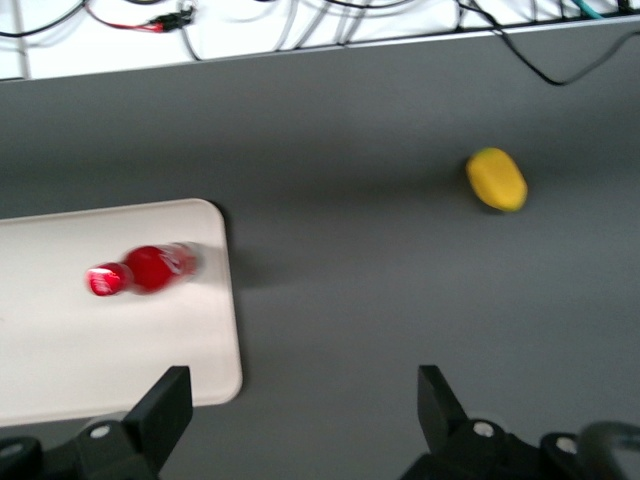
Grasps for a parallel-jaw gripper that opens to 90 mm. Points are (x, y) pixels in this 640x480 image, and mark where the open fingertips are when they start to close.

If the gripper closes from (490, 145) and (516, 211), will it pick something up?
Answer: Yes

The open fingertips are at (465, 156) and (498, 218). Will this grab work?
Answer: Yes

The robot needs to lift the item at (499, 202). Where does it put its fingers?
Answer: [[468, 154], [501, 217]]

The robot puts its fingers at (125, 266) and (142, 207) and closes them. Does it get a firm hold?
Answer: No

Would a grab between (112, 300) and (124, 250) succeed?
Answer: Yes

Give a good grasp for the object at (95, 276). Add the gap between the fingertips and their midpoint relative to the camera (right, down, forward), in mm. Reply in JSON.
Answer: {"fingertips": [[125, 247], [138, 300]], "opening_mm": 51, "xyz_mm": [-176, 31, 350]}

